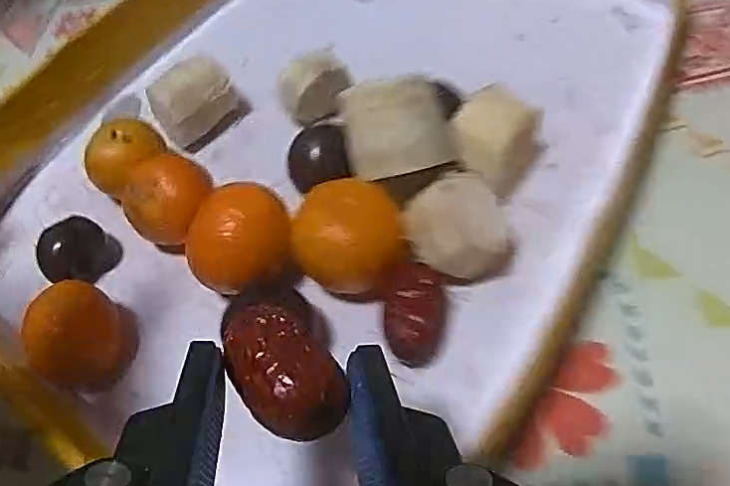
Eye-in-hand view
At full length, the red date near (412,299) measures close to 3.0 centimetres.
